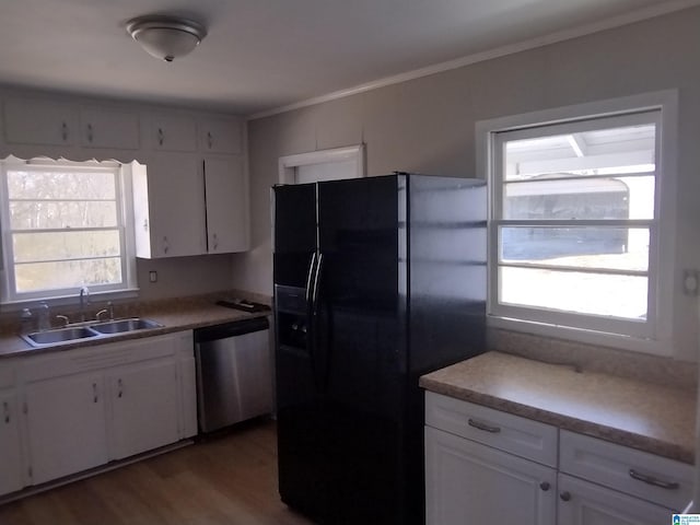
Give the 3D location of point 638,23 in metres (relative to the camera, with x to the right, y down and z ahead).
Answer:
(1.19, -0.98, 2.15)

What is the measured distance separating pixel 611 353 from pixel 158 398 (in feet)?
8.98

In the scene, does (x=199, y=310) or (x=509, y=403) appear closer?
(x=509, y=403)

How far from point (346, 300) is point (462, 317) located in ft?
1.92

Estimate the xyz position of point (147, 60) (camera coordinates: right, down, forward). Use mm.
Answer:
(-1025, -1019, 2646)

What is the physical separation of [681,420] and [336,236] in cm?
151

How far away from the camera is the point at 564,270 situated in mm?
2521

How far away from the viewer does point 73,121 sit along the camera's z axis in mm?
3428

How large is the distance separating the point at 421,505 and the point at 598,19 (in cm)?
225

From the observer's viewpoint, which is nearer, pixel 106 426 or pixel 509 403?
pixel 509 403

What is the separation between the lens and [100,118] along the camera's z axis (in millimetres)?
3541

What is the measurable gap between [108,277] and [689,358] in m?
3.66

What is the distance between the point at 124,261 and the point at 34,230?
640 millimetres

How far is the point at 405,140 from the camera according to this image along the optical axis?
10.1ft

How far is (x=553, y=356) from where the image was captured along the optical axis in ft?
8.21

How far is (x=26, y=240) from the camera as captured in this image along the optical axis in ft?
11.6

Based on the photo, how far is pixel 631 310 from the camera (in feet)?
7.59

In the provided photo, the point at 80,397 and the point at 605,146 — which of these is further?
the point at 80,397

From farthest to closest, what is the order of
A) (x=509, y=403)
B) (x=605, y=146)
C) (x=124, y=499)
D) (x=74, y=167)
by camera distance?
(x=74, y=167) > (x=124, y=499) > (x=605, y=146) > (x=509, y=403)

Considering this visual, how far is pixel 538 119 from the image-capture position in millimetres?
2480

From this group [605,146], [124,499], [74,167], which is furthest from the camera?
[74,167]

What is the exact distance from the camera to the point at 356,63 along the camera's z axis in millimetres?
2785

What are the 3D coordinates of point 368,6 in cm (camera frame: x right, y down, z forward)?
(7, -98, 199)
